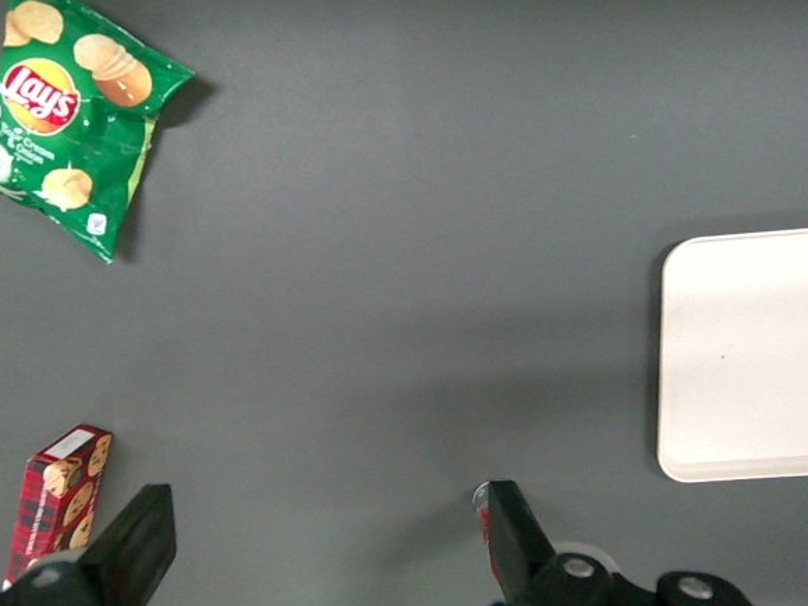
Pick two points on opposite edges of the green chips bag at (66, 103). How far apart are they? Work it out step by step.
Physical span: about 18.5 cm
Opposite edges: (23, 204), (104, 17)
Span in the image = sqrt((104 - 23)^2 + (204 - 17)^2) = 204 px
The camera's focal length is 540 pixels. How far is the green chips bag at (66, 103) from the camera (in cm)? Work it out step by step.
Distance from the camera = focal length * physical span / span in the image = 540 * 18.5 / 204 = 49.0 cm
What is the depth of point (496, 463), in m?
0.600
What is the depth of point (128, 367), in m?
0.593
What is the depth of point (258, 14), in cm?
51.3
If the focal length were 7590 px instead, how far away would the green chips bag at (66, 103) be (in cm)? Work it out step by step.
Distance from the camera = focal length * physical span / span in the image = 7590 * 18.5 / 204 = 688.3 cm
